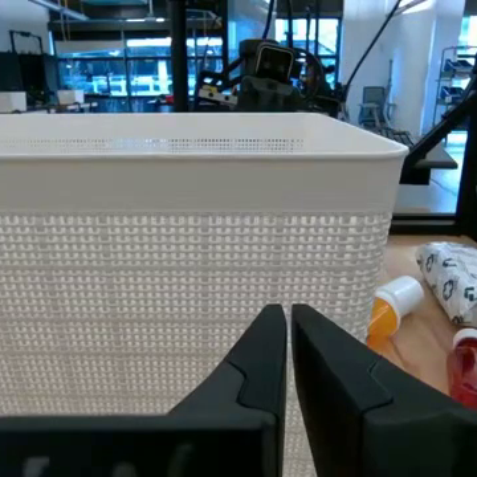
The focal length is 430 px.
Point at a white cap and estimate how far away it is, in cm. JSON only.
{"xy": [400, 292], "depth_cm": 46.7}
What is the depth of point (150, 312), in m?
0.196
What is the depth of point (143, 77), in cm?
476.1
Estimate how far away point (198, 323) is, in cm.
19.9
